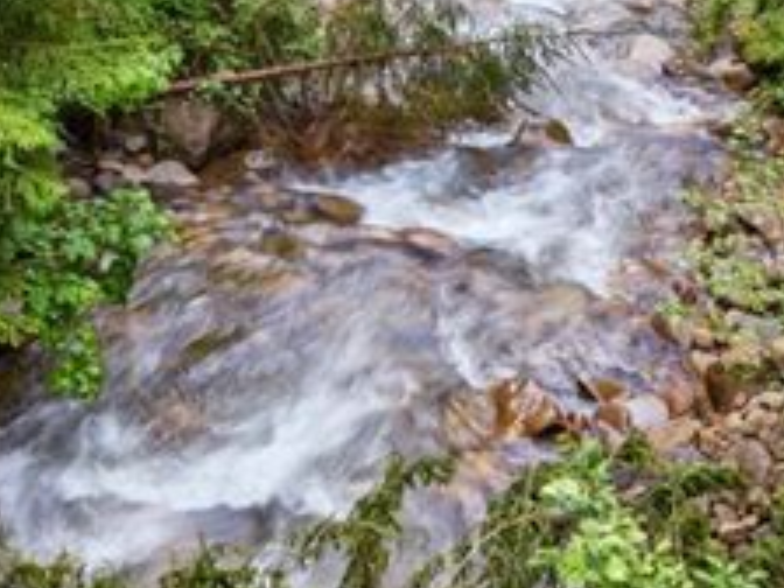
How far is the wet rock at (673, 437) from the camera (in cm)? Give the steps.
Edge pixels: (650, 446), (700, 423)
Physical span ≈ 23.3 cm
Span in the image = sqrt((700 - 650)^2 + (446 - 423)^2) = 55 px
Focal length ≈ 1100 px
Depth = focal length * physical span / span in the image = 1100 * 23.3 / 55 = 466.0 cm
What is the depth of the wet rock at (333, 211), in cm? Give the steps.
Edge pixels: (310, 201), (363, 216)
Physical span ≈ 34.5 cm
Span in the image = sqrt((363 - 310)^2 + (216 - 201)^2) = 55 px
Depth = focal length * physical span / span in the image = 1100 * 34.5 / 55 = 690.0 cm
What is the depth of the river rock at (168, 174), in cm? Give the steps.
Edge pixels: (143, 174), (199, 181)
Physical span ≈ 35.2 cm
Span in the image = sqrt((199 - 143)^2 + (181 - 174)^2) = 56 px
Depth = focal length * physical span / span in the image = 1100 * 35.2 / 56 = 691.4 cm
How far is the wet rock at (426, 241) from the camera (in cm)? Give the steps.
Edge pixels: (400, 232), (458, 252)
Physical span ≈ 37.2 cm
Span in the image = sqrt((458 - 400)^2 + (252 - 232)^2) = 61 px
Depth = focal length * physical span / span in the image = 1100 * 37.2 / 61 = 670.8 cm
